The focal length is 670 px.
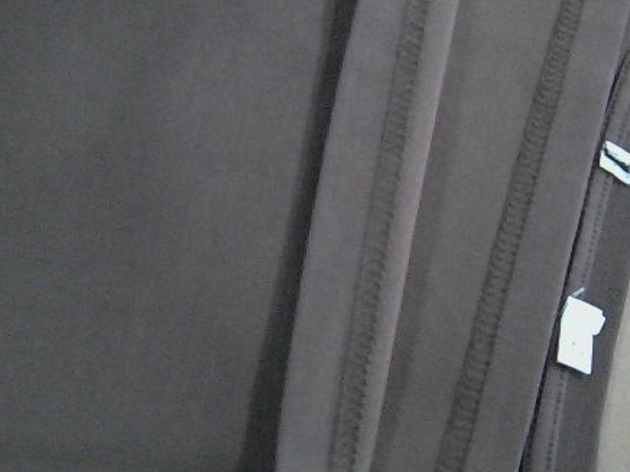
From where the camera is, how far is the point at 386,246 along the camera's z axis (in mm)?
173

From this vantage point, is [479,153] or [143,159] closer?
[143,159]

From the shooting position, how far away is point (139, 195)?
0.536ft

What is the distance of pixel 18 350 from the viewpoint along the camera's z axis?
15.1 centimetres

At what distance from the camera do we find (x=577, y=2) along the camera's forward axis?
0.20m

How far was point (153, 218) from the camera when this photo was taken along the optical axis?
16.3cm

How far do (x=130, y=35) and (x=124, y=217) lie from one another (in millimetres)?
46

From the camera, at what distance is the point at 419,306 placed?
0.17m

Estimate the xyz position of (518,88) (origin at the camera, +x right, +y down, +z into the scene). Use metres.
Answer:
(0.059, -0.043, 0.192)

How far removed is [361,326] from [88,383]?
0.213 feet

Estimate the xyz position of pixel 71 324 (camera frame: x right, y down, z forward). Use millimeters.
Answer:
(-54, 20, 155)

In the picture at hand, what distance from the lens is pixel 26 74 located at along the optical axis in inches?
6.39

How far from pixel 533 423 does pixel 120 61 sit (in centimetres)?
14.2

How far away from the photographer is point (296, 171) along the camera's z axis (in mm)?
174

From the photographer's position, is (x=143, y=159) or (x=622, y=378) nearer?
(x=143, y=159)

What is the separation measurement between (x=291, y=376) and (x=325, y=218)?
4.0 cm

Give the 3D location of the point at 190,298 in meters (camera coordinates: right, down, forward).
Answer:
(-0.030, 0.015, 0.162)

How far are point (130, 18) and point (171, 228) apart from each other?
5.4cm

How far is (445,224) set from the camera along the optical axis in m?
0.18

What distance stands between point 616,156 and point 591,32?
0.129ft
